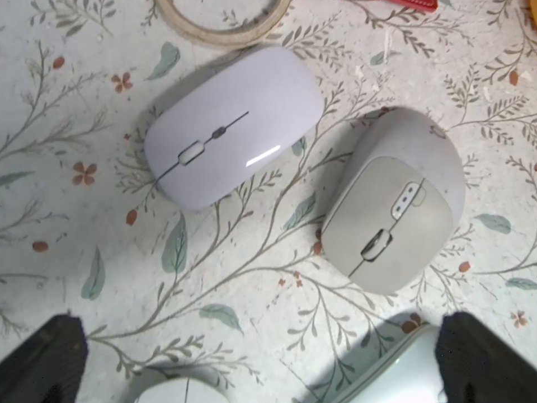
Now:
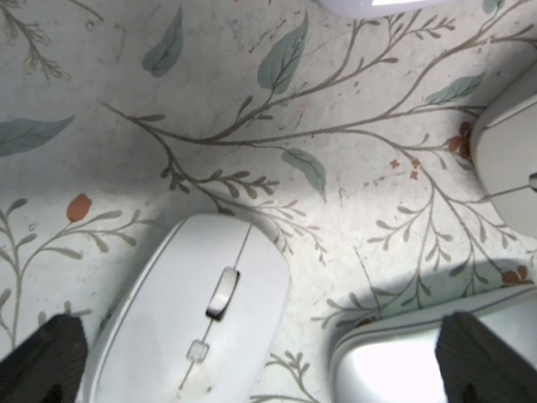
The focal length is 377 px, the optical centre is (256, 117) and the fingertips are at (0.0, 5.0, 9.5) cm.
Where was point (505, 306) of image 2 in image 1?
[398, 356]
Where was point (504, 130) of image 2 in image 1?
[331, 230]
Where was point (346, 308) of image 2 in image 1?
out of view
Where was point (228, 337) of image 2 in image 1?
out of view
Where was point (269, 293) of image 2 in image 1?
out of view
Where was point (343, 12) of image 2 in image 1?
[197, 205]
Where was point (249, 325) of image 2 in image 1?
out of view
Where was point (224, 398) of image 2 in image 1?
out of view
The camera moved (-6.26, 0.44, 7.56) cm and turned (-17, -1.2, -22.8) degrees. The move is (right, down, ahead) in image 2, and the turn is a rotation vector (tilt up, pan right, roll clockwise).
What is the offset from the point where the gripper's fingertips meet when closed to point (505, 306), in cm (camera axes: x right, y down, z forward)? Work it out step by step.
In image 1: (398, 356)
Lens distortion: small
Without the rotation = (398, 356) rotated by (17, 1.2, 22.8) degrees = (317, 255)
Disparity in x = 317 - 505 = -188 px
Pixels from centre = 317 - 256 = 61 px
Depth = (focal length × move right - pixels from centre × move ahead) / disparity = (377 × (-6.26) - 61 × 7.56) / (-188) = (-2360.02 - 461.16) / (-188) = -2821.18 / (-188) = 15.0 cm
Right of the camera ≈ 10.0 cm
Down from the camera ≈ 7.0 cm
Offset = (right, down, depth) - fingertips = (10.0, 7.0, 15.0) - (0.0, 5.0, 9.5) = (10.0, 2.0, 5.5) cm
Would closing now pinch that exact spot? no
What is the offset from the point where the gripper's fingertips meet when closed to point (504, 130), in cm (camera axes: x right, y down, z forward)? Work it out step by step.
In image 1: (331, 230)
Lens distortion: small
Without the rotation = (331, 230) rotated by (17, 1.2, 22.8) degrees = (309, 138)
Disparity in x = 309 - 504 = -195 px
Pixels from centre = 309 - 256 = 53 px
Depth = (focal length × move right - pixels from centre × move ahead) / disparity = (377 × (-6.26) - 53 × 7.56) / (-195) = (-2360.02 - 400.68) / (-195) = -2760.7 / (-195) = 14.2 cm
Right of the camera = (x - centre x) × depth / focal length = (504 - 256) × 14.2 / 377 = 9.3 cm
Down from the camera = (y - centre y) × depth / focal length = (130 - 117) × 14.2 / 377 = 0.5 cm
Offset = (right, down, depth) - fingertips = (9.3, 0.5, 14.2) - (0.0, 5.0, 9.5) = (9.3, -4.5, 4.7) cm
Would closing now pinch that exact spot? no
